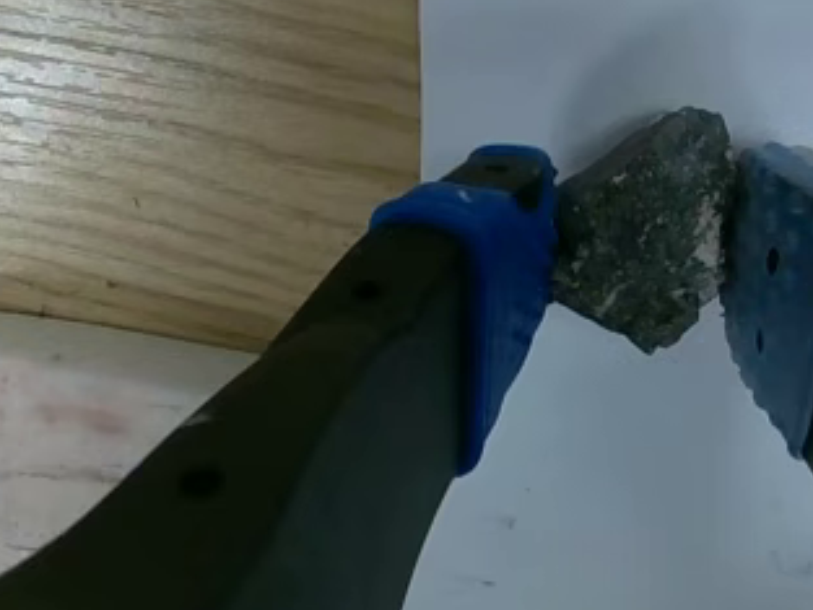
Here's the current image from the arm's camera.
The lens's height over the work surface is 111 mm.
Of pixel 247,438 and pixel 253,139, pixel 253,139 is lower.
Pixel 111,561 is 65 mm above the work surface.
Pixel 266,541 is 61 mm above the work surface.
